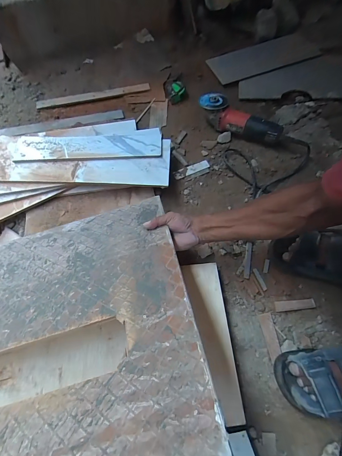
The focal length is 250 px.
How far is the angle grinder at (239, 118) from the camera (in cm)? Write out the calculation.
Edge pixels: (199, 98), (278, 141)
True size ≈ 27.8 cm
Size in the image = √((278 − 199)² + (141 − 98)²) = 90 px
Distance from the camera = focal length × true size ÷ size in the image = 250 × 27.8 ÷ 90 = 77.2 cm
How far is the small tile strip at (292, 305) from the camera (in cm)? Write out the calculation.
Edge pixels: (274, 307), (315, 303)
True size ≈ 9.0 cm
Size in the image = √((315 − 274)² + (307 − 303)²) = 41 px
Distance from the camera = focal length × true size ÷ size in the image = 250 × 9.0 ÷ 41 = 54.9 cm
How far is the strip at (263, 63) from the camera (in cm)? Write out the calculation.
Edge pixels: (213, 73), (310, 42)
True size ≈ 38.5 cm
Size in the image = √((310 − 213)² + (73 − 42)²) = 102 px
Distance from the camera = focal length × true size ÷ size in the image = 250 × 38.5 ÷ 102 = 94.4 cm
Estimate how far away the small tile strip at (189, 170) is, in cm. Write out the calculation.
Edge pixels: (174, 177), (209, 165)
True size ≈ 10.9 cm
Size in the image = √((209 − 174)² + (177 − 165)²) = 37 px
Distance from the camera = focal length × true size ÷ size in the image = 250 × 10.9 ÷ 37 = 73.6 cm
